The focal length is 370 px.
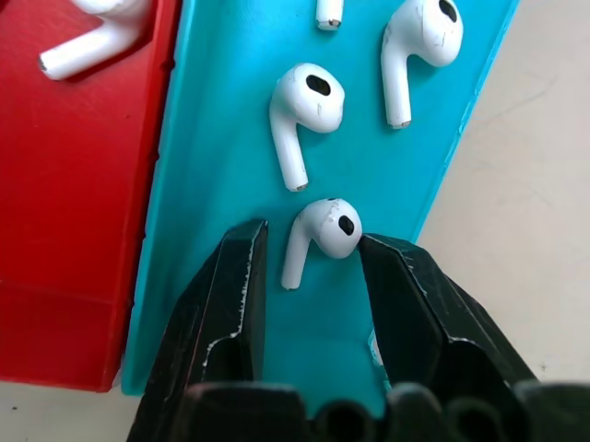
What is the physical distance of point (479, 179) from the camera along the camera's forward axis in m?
0.116

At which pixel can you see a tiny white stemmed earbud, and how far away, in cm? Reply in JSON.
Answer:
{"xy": [317, 236], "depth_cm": 9.3}

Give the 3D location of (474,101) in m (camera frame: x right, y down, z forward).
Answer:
(0.052, -0.033, 0.102)

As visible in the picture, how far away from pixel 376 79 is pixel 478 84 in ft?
0.096

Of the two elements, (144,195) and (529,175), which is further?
(529,175)

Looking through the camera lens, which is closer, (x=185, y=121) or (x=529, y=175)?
(x=185, y=121)

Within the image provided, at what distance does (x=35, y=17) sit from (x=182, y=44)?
0.142 ft

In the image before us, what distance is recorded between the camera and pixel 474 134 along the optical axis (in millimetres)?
112

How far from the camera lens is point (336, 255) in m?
0.095

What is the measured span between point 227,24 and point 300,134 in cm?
3.2

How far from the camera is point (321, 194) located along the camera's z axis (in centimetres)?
10.3

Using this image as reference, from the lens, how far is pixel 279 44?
92 mm

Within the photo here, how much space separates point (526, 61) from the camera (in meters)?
0.107

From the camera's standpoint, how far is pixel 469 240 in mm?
122

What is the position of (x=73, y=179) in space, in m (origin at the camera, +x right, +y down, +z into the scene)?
(-0.058, -0.011, 0.097)

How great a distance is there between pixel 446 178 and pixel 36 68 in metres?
0.116

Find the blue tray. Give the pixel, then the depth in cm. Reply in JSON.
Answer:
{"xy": [221, 166], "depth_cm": 9.6}

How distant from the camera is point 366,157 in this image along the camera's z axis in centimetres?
10.3
